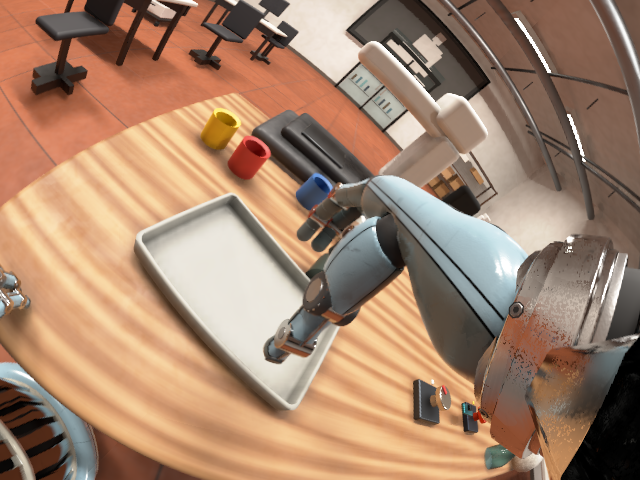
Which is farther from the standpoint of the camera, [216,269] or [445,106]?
[445,106]

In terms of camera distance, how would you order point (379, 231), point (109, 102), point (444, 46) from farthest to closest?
point (444, 46)
point (109, 102)
point (379, 231)

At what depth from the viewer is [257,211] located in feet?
1.712

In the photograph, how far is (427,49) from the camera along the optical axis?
6871 mm

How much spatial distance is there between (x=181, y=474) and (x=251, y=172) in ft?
3.598

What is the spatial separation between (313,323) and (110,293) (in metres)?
0.281

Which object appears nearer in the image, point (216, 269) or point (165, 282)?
point (165, 282)

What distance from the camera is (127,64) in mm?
1491

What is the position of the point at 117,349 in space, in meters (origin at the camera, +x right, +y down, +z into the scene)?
(-0.235, 0.127, 0.211)

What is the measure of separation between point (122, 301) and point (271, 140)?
1.790 feet

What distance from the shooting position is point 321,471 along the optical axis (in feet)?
0.909

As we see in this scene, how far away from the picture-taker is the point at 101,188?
0.944 feet

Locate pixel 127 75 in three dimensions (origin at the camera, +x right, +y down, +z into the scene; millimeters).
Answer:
(-1670, -1427, 1438)

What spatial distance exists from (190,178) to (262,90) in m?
3.467

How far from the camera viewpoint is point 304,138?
2.249ft

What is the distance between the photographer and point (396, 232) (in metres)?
0.102

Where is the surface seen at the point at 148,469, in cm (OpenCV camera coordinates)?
(-62.0, 83.0, 49.9)

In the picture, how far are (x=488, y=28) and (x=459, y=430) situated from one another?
31.470 ft

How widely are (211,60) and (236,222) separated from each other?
3.158 m

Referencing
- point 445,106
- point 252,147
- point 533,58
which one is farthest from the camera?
point 533,58

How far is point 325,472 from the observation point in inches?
10.99

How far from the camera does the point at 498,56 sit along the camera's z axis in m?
5.670

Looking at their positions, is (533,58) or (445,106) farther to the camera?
(533,58)
